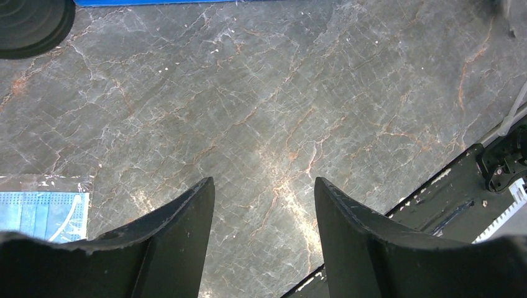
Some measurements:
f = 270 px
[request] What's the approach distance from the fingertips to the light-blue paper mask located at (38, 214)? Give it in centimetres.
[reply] 3.3 cm
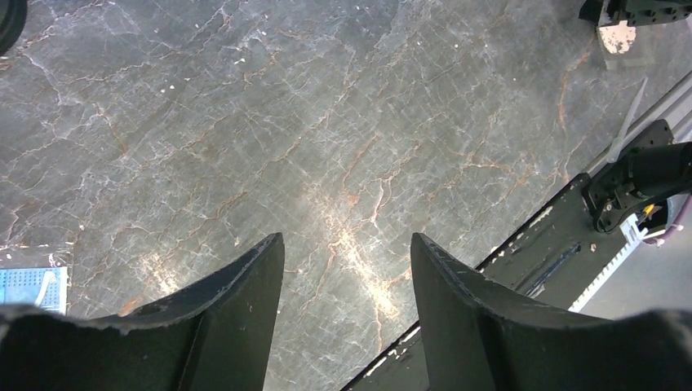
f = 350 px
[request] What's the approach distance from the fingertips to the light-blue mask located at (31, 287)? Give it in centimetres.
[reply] 2.3 cm
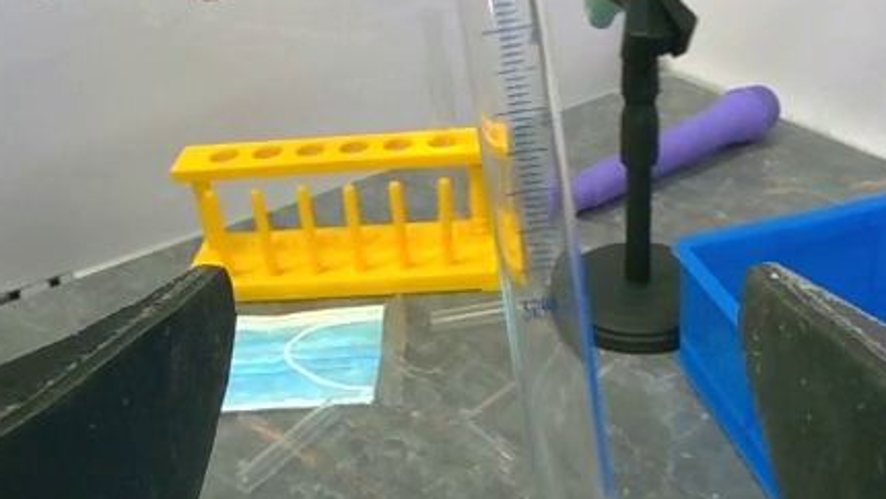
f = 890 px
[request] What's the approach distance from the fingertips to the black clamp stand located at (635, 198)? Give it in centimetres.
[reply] 26.4 cm
